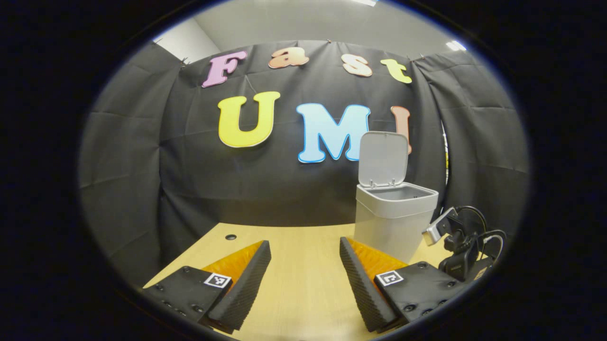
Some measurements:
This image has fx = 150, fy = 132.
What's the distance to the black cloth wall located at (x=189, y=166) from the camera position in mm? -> About 681 millimetres
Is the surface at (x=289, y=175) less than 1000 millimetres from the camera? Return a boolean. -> True
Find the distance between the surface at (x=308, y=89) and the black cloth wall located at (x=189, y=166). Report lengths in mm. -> About 807 millimetres
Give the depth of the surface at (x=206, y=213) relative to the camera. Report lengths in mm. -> About 739 millimetres
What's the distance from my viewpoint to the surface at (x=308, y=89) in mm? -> About 676 millimetres
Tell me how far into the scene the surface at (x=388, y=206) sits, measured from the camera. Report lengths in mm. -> About 309 millimetres
